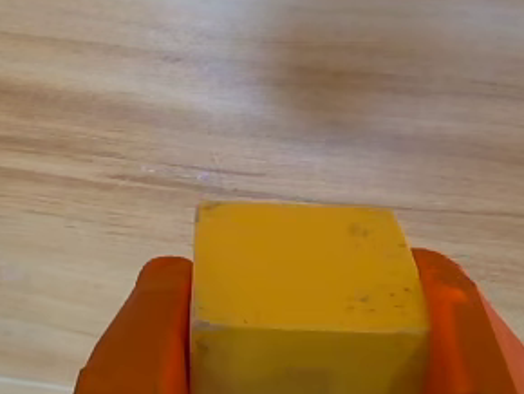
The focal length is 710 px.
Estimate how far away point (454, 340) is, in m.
0.117
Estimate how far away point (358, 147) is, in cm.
21.9
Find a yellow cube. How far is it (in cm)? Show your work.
Pixel: (309, 317)
Opposite edges: (192, 327), (427, 327)
Size in pixels = 427 - 192 = 235 px
Physical size ~ 4.2 cm
Distance from the camera = focal length * physical size / size in pixels = 710 * 4.2 / 235 = 12.7 cm
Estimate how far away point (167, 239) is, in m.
0.242
